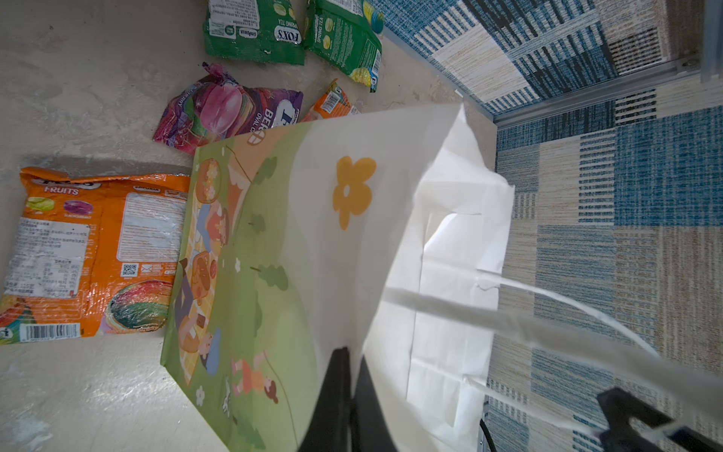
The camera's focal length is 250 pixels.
Now determine: the spot at pixel x=69, y=422 or the spot at pixel x=565, y=153, which is farther from the camera? the spot at pixel x=565, y=153
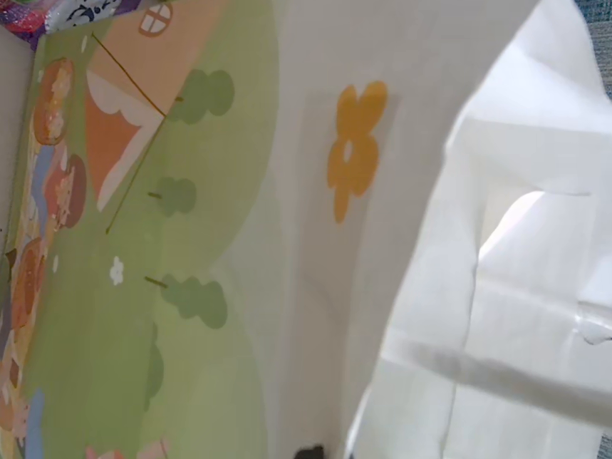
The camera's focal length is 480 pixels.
Now determine: the spot at pixel x=24, y=427 or the spot at pixel x=22, y=188, which is farther from the camera? the spot at pixel x=22, y=188
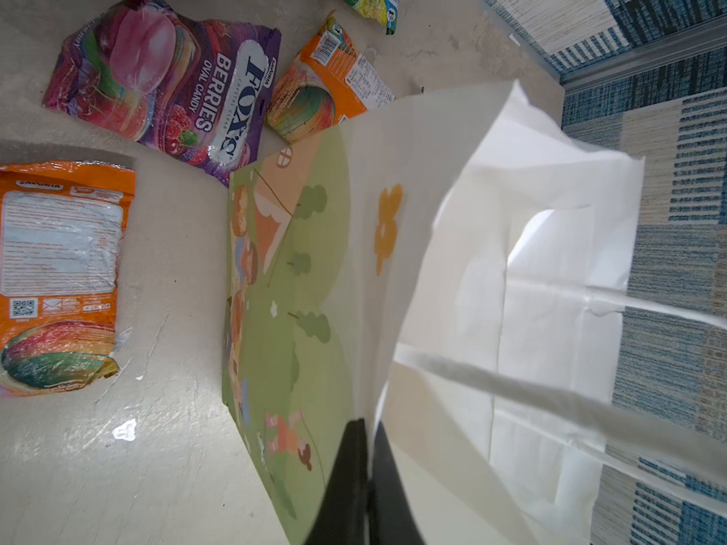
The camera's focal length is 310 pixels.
Now determine: the spot at pixel x=74, y=467 or the spot at pixel x=624, y=126, which is farther from the camera? the spot at pixel x=624, y=126
